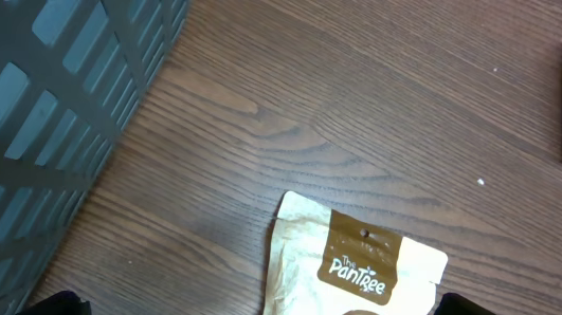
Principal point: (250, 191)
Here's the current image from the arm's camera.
**Could you estimate the x, y, z coordinates of the packet relative to the camera? I'd like them in millimeters, and the axes are x right, y down, z forward.**
[85, 68, 277]

